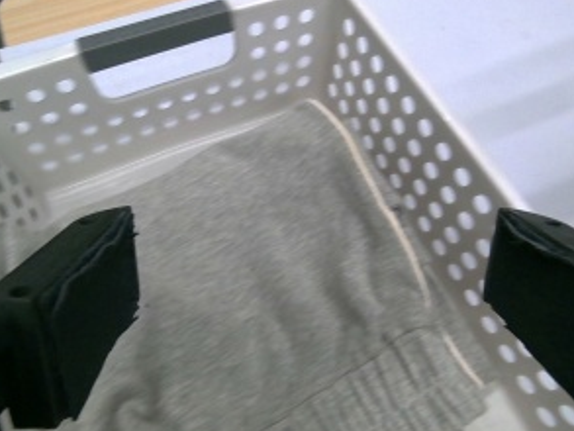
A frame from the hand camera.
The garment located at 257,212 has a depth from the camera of 24 centimeters.
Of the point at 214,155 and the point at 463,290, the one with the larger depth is the point at 214,155.
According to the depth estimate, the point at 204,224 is 23 centimeters from the camera.
